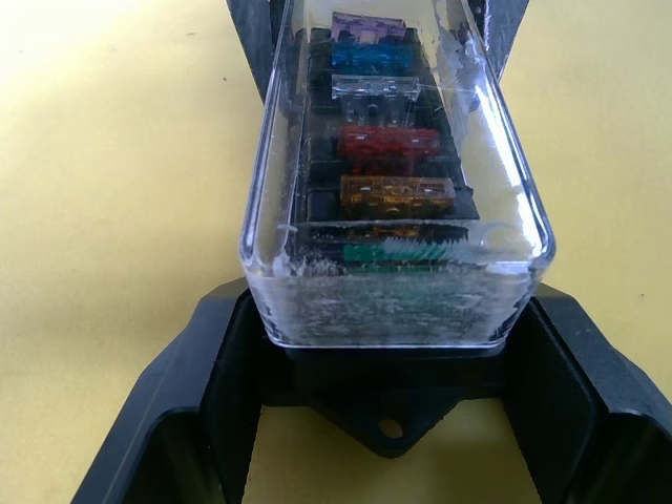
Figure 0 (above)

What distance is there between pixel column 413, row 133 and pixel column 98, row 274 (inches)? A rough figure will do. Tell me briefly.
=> ~4 inches
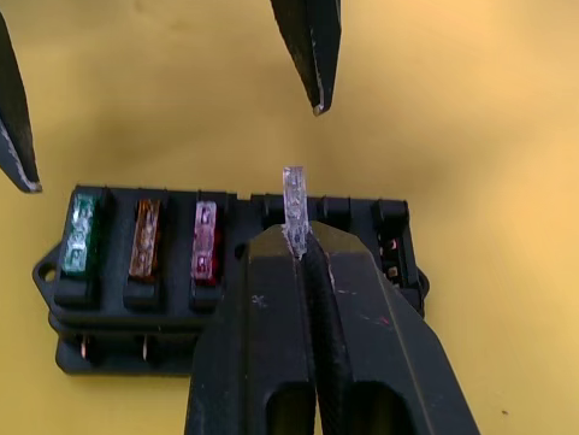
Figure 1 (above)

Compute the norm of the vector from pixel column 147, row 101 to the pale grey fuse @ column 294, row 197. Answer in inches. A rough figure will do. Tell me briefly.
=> That's roughly 4 inches.
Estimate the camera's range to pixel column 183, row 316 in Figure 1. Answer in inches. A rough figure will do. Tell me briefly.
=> Depth: 5 inches.
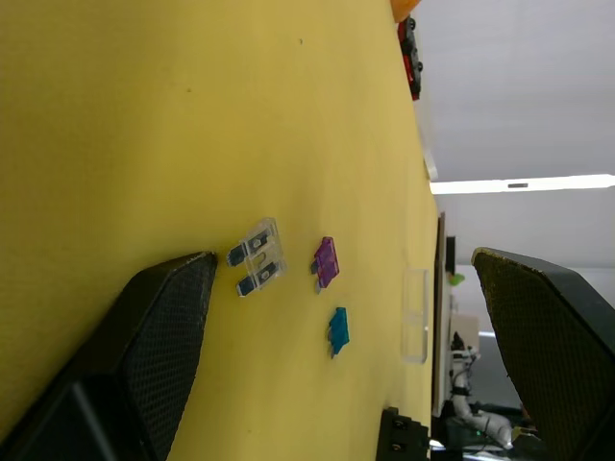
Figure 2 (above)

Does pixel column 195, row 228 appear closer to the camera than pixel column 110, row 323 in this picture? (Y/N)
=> N
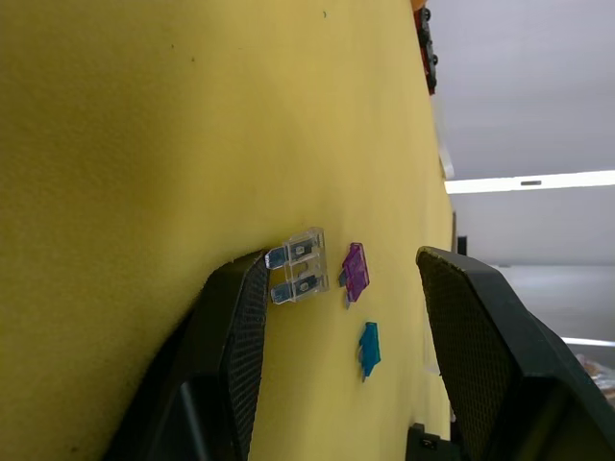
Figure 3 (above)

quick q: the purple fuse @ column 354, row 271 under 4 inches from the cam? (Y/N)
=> N
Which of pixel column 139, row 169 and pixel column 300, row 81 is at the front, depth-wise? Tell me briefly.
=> Pretty sure it's pixel column 139, row 169.
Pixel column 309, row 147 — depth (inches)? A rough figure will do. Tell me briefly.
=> Roughly 5 inches.
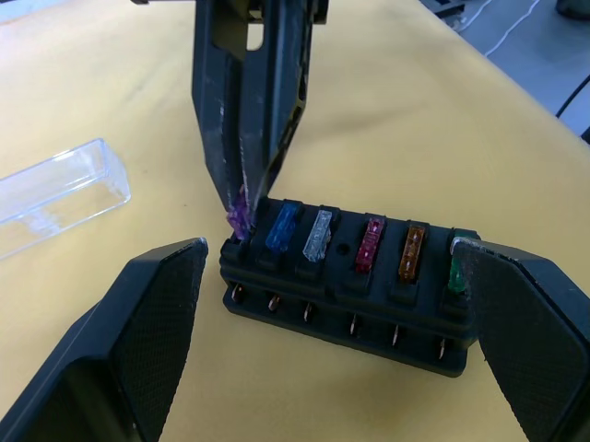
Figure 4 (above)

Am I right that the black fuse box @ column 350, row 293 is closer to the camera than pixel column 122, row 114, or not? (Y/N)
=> Y
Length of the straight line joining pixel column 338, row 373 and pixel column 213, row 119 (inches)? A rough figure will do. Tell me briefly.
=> I'd say 4 inches.
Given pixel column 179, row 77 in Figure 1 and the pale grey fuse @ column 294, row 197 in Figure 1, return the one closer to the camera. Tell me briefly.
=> The pale grey fuse @ column 294, row 197 in Figure 1 is closer to the camera.
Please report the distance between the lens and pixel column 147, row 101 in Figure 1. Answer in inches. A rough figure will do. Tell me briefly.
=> Roughly 6 inches.
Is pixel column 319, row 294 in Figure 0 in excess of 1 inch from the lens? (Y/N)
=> Y
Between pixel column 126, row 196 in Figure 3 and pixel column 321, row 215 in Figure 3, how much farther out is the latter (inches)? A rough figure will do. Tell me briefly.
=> 3 inches.
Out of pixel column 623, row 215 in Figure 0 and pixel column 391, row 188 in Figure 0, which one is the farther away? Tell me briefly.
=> I think pixel column 623, row 215 in Figure 0.
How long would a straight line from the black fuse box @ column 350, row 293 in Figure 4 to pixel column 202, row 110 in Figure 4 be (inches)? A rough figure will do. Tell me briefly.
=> I'd say 3 inches.
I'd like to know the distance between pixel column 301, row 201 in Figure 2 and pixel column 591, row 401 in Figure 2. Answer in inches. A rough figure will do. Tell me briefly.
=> roughly 4 inches
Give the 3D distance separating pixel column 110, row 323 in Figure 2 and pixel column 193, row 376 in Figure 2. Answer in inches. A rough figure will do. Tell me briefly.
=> They're about 1 inch apart.
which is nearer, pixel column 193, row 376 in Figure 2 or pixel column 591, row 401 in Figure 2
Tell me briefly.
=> Going with pixel column 591, row 401 in Figure 2.
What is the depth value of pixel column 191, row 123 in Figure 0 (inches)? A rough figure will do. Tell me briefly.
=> 6 inches or so.
